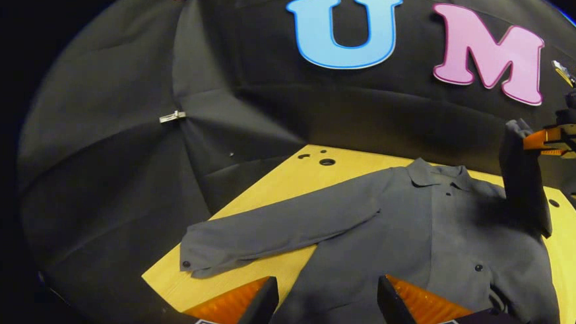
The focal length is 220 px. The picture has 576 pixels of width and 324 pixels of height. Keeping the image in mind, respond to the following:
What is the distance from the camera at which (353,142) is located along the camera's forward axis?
0.713 metres

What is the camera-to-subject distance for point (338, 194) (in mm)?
482

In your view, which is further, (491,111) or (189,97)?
(189,97)

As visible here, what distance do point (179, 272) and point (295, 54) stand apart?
705mm

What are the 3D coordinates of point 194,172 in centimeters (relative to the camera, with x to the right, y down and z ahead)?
(-36.6, 3.6, 76.3)

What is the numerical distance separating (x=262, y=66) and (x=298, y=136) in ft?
1.086

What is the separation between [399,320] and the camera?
70 mm

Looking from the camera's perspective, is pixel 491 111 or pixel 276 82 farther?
pixel 276 82

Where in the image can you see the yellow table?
(574, 260)

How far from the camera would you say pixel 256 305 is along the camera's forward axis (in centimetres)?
9.8

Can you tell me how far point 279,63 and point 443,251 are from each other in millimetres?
729

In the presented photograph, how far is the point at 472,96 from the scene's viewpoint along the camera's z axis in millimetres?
394

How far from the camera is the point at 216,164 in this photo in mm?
817

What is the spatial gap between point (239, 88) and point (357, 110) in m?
0.455

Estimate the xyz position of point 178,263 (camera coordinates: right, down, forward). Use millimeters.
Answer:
(-225, 208, 326)

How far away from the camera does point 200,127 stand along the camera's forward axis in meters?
0.750

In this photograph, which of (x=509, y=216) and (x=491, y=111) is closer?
(x=509, y=216)

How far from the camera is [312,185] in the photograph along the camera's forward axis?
1.833ft
